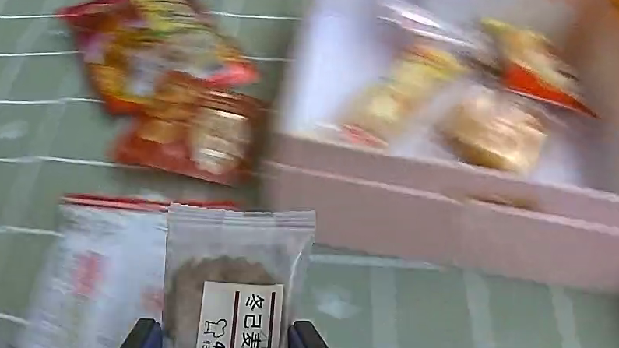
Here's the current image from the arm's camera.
Question: Judging by true size rather than image size, which is smaller: the pink box located at (602, 216) or the red-orange packet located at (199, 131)?
Answer: the red-orange packet

Question: Can you tell me if the pink box located at (602, 216) is right or left of the red-orange packet in this shot?
Answer: right

